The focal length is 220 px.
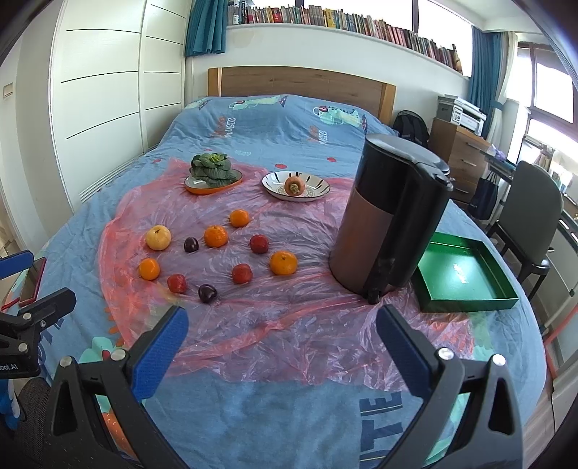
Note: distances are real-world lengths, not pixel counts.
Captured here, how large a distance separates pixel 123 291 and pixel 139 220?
0.663 ft

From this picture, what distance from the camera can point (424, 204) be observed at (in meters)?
0.187

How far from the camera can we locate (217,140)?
3.432 feet

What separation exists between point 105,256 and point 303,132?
110.4 cm

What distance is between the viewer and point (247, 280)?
34.7cm

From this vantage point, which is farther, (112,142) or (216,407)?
(112,142)

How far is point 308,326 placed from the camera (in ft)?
0.939

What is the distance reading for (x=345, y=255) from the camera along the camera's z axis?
35.2 centimetres

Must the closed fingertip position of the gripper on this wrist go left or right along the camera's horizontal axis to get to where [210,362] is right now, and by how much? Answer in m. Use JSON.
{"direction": "left", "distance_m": 0.090}

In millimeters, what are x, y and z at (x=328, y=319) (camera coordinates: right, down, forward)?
(64, 109, 293)

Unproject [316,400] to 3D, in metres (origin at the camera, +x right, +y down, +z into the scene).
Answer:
(0.040, 0.187, 0.211)

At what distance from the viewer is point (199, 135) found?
3.623ft

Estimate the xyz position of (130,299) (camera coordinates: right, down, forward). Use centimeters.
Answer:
(-24.3, 9.3, 28.7)

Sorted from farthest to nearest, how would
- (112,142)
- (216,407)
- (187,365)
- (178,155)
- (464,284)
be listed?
(112,142), (178,155), (464,284), (187,365), (216,407)

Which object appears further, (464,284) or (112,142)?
(112,142)

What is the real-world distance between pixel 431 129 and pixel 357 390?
86.11 inches

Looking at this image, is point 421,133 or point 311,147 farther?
point 421,133

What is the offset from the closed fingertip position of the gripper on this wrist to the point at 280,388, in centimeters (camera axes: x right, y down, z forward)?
(-0.3, 13.7, 9.3)

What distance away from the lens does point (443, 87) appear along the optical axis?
1.232 metres

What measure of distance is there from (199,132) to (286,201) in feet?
2.971

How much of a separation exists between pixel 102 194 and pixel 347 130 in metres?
1.305

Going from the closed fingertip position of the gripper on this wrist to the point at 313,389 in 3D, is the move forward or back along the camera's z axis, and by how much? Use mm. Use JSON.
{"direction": "forward", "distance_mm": 92}

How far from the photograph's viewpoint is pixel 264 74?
1.418 meters

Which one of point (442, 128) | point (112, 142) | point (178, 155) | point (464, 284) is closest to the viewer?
point (464, 284)

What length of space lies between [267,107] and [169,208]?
0.976 m

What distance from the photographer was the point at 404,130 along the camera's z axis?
4.712 feet

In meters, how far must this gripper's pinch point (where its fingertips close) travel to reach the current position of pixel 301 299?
0.205
